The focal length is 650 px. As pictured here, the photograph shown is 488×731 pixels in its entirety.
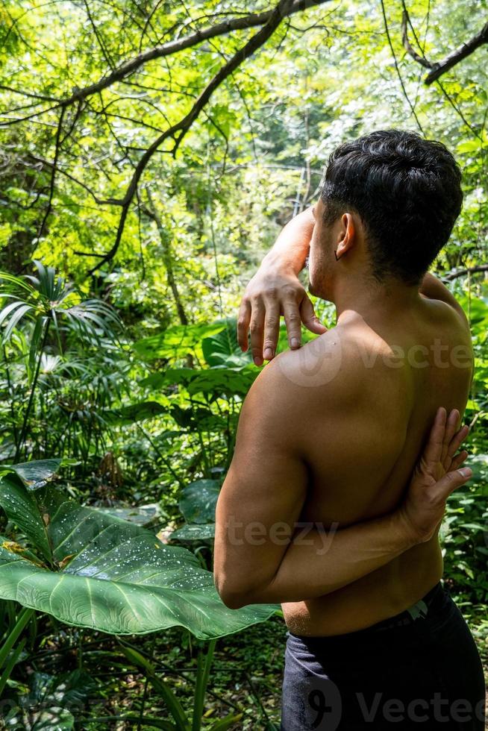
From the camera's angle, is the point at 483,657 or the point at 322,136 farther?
the point at 322,136

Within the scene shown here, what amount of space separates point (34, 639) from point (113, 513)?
1.67ft

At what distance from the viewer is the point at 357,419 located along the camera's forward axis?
864 mm

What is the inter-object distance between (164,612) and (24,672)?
1364mm

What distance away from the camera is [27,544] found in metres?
2.70

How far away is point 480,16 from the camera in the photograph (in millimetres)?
9195

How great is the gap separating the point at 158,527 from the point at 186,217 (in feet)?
16.4

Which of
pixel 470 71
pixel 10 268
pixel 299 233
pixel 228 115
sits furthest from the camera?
pixel 10 268

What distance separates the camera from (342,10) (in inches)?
248

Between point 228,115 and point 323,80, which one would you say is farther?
point 323,80

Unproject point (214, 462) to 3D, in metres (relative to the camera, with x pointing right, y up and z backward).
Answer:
(-0.18, -0.58, -3.86)

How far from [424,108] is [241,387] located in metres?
3.25

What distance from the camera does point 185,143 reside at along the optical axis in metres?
6.23

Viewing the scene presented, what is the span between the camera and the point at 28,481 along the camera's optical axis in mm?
1842

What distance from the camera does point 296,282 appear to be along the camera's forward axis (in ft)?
3.57

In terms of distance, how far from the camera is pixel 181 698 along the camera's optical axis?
94.6 inches

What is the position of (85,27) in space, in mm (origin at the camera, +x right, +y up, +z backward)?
(-1196, 2547, -4875)

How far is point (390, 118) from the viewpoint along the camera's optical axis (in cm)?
761

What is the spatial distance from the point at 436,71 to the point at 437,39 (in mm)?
4996

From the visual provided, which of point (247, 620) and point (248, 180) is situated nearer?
point (247, 620)

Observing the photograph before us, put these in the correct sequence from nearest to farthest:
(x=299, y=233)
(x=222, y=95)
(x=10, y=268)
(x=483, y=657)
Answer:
1. (x=299, y=233)
2. (x=483, y=657)
3. (x=222, y=95)
4. (x=10, y=268)

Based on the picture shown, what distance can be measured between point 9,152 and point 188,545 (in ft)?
15.1

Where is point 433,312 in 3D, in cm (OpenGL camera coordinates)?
(31, 9, -105)
